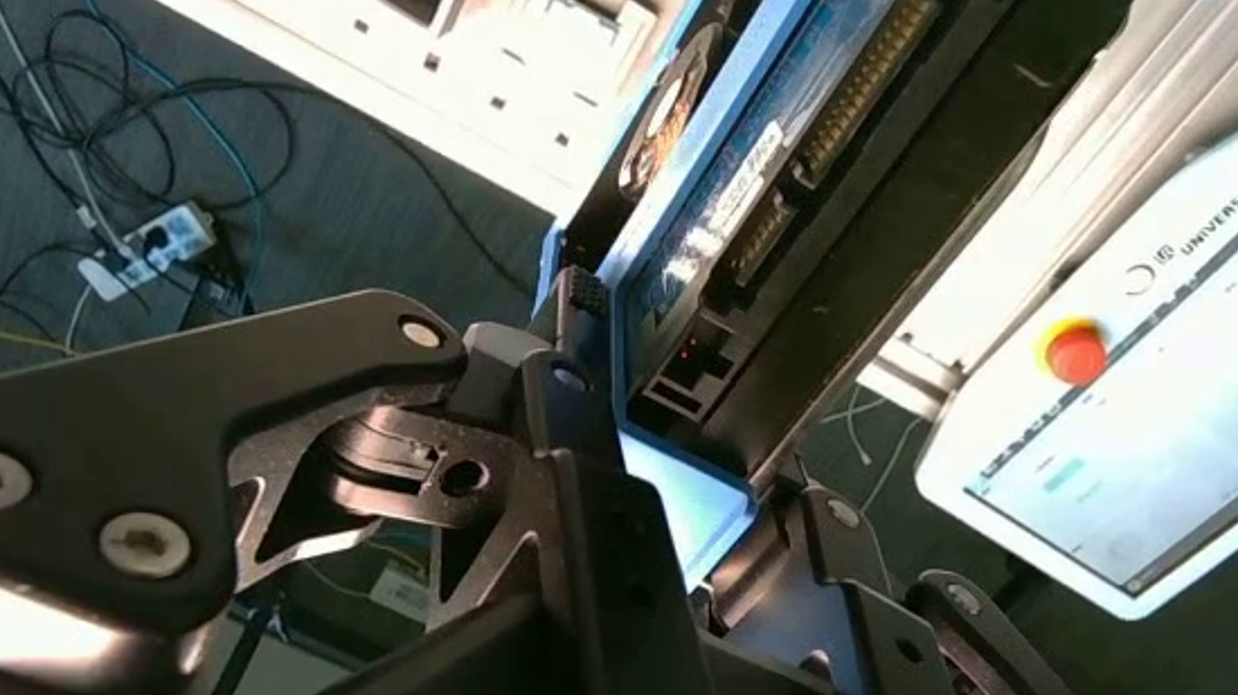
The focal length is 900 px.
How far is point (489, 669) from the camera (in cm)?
7.6
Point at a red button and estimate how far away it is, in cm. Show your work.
Pixel: (1077, 356)
Edges: (1050, 370), (1104, 343)
Apparent span = √((1104 − 1050)² + (370 − 343)²) = 60 px
True span ≈ 3.2 cm
Depth = focal length × true span / apparent span = 900 × 3.2 / 60 = 48.0 cm
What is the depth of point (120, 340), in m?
1.468
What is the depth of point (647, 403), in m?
0.133
